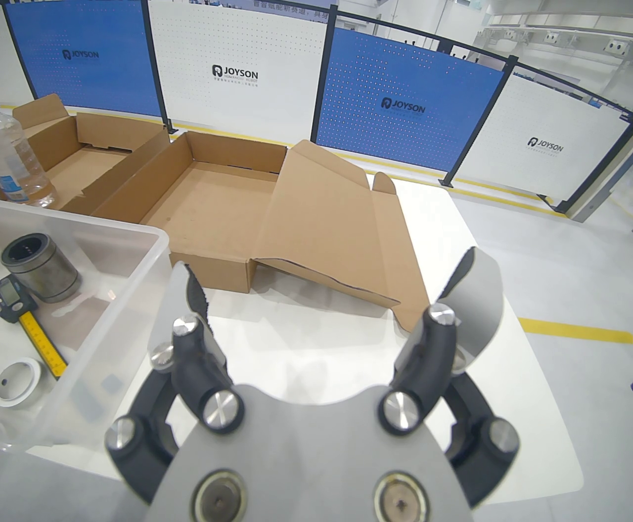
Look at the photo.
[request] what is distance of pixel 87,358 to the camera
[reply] roughly 15.5 cm
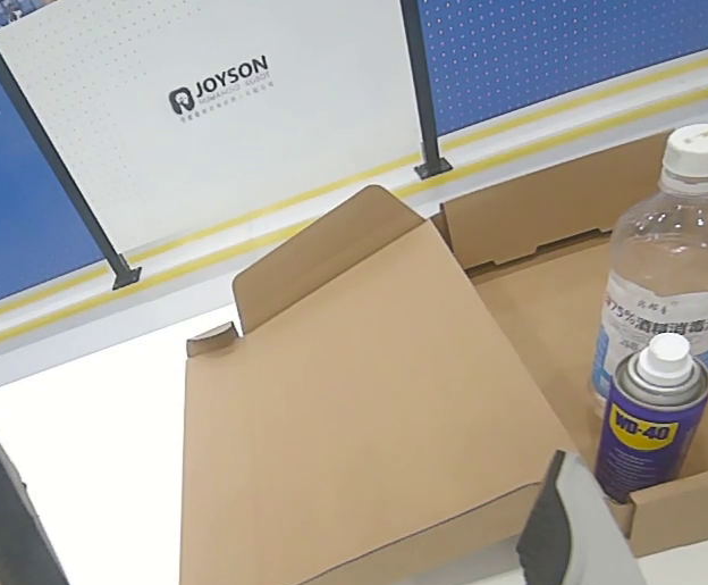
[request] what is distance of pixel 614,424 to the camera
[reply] roughly 29.9 cm
